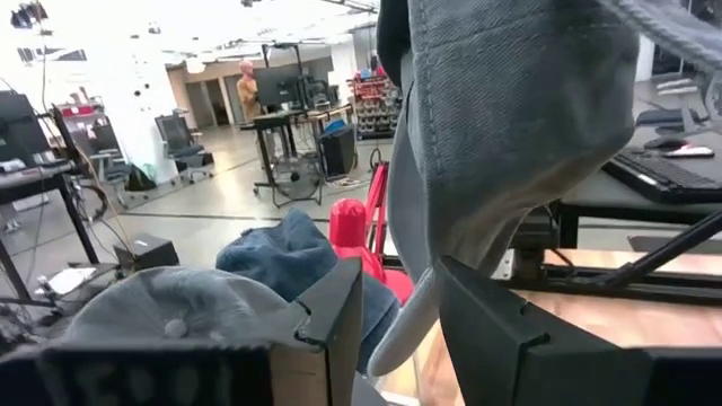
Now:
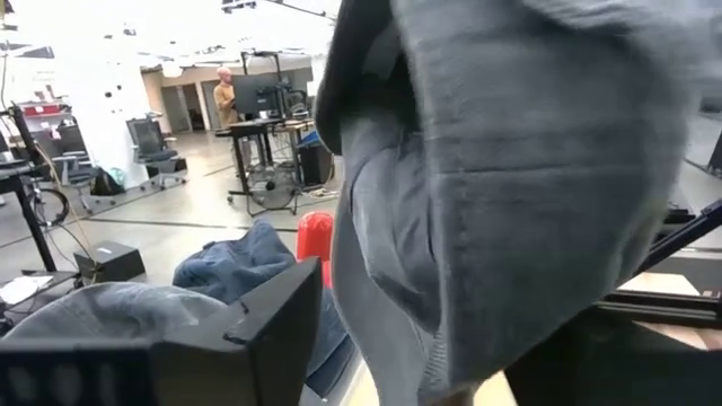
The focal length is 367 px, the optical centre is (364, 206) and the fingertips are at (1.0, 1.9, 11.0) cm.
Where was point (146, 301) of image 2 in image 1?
[196, 283]
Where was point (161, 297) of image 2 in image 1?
[210, 279]
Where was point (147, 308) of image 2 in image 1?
[197, 289]
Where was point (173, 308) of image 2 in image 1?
[220, 289]
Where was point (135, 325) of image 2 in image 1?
[188, 305]
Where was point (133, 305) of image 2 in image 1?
[185, 286]
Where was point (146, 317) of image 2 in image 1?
[196, 298]
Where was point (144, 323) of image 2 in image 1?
[195, 303]
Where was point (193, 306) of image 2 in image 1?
[239, 288]
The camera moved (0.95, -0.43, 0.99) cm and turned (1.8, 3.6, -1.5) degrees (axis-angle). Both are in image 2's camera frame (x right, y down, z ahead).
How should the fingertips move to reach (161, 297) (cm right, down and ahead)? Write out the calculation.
In image 1: (210, 279)
Lens distortion: small
Corrected for the turn = (210, 279) rotated by (-1.8, -3.6, 1.5) degrees = (179, 289)
Disparity in x = 179 - 161 = 18 px
Pixels from centre = 179 - 364 = -185 px
Depth = (focal length · move right - pixels from centre · move ahead) / disparity = (367 · 0.95 - (-185) · 0.99) / 18 = (348.65 - (-183.15)) / 18 = 531.8 / 18 = 29.5 cm
Right of the camera = (x - centre x) · depth / focal length = (161 - 364) · 29.5 / 367 = -16.3 cm
Down from the camera = (y - centre y) · depth / focal length = (297 - 206) · 29.5 / 367 = 7.3 cm
Offset = (right, down, depth) - fingertips = (-16.3, 7.3, 29.5) - (1.0, 1.9, 11.0) = (-17.3, 5.4, 18.5) cm
If I closed now, would that point be between the fingertips? no
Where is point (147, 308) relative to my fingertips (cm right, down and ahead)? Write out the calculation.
In image 1: (197, 289)
Lens distortion: small, but the parallax is too slight for a reliable depth
Depth ≈ 28.8 cm
Right of the camera ≈ -17.3 cm
Down from the camera ≈ 8.1 cm
Offset = (right, down, depth) - fingertips = (-17.3, 8.1, 28.8) - (1.0, 1.9, 11.0) = (-18.3, 6.2, 17.8) cm
If I closed now, would that point be between the fingertips? no
